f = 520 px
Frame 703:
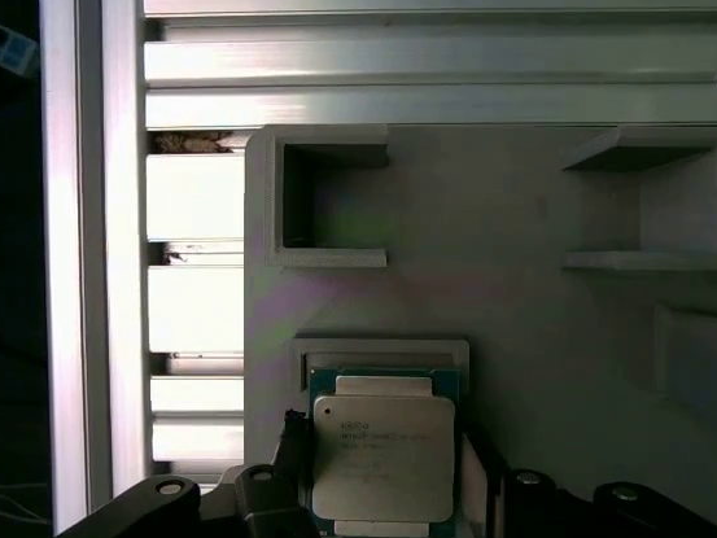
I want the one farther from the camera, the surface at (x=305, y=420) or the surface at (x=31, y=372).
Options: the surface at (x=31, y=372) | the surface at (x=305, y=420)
the surface at (x=31, y=372)
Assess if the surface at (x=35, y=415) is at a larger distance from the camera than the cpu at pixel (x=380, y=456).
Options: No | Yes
Yes
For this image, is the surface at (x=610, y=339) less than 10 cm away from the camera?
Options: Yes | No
No
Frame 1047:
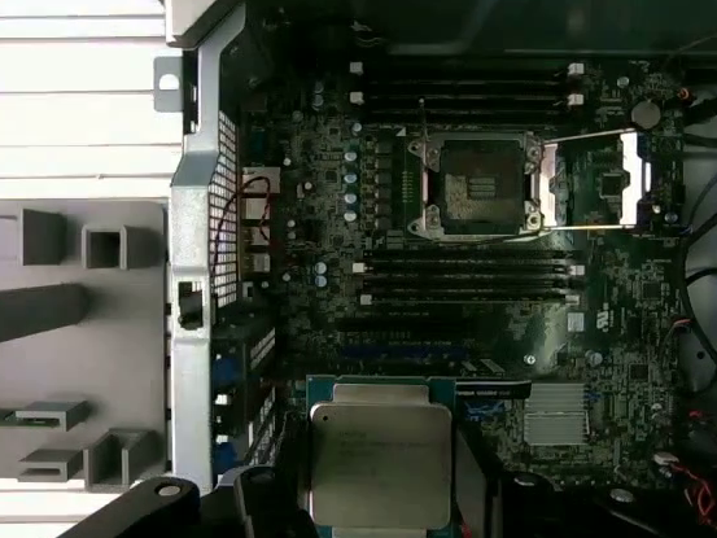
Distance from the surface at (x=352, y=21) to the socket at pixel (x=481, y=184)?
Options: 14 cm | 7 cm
14 cm
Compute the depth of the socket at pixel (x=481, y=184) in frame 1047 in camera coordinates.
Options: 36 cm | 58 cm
36 cm
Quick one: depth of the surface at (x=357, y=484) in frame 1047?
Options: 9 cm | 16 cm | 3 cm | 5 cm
16 cm
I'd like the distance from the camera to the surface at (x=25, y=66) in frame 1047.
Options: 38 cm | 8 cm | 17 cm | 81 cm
38 cm
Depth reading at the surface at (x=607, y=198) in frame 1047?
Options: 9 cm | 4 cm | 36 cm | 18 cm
36 cm
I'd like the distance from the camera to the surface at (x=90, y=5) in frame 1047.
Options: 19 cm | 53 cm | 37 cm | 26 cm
37 cm
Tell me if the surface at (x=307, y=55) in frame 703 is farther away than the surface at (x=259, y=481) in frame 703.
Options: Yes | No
Yes
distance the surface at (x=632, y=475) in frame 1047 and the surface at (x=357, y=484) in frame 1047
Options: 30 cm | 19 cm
30 cm
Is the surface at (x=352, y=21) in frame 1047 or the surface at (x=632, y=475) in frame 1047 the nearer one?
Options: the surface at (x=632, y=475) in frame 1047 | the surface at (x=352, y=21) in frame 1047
the surface at (x=352, y=21) in frame 1047
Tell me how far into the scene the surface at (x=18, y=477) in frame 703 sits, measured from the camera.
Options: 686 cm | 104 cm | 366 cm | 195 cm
104 cm
